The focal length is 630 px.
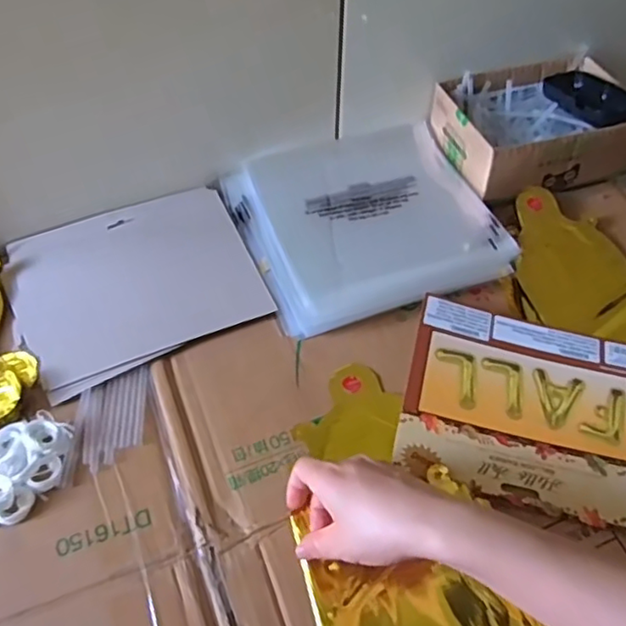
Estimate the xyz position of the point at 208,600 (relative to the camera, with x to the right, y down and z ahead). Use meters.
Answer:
(-0.070, 0.192, 0.423)

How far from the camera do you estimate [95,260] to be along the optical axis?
59.2 cm

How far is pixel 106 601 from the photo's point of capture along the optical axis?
1.383ft

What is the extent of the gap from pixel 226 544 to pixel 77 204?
0.417 m

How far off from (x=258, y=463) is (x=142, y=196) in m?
0.370

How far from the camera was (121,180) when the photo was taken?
0.703 metres

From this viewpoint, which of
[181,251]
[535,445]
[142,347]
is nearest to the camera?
[535,445]

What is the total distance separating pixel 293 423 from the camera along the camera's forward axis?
500 millimetres

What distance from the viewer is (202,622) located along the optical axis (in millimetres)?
415

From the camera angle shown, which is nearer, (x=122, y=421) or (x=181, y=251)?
(x=122, y=421)

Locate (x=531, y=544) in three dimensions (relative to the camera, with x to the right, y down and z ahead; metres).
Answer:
(0.119, 0.126, 0.338)

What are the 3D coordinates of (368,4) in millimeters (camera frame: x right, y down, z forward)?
(69, -383, 787)

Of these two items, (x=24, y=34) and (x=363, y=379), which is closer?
(x=363, y=379)

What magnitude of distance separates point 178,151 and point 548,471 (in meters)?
0.506

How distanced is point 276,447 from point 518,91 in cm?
48.6

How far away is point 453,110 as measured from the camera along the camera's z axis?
63.5 cm

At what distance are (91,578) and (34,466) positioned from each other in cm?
9.2

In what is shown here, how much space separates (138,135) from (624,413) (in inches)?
21.85

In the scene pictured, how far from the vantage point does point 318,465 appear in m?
0.412

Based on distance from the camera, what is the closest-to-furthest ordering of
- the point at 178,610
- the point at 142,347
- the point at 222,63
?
the point at 178,610
the point at 142,347
the point at 222,63

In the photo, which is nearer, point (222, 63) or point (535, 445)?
point (535, 445)

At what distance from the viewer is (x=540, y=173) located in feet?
2.047

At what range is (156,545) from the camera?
44.3 cm
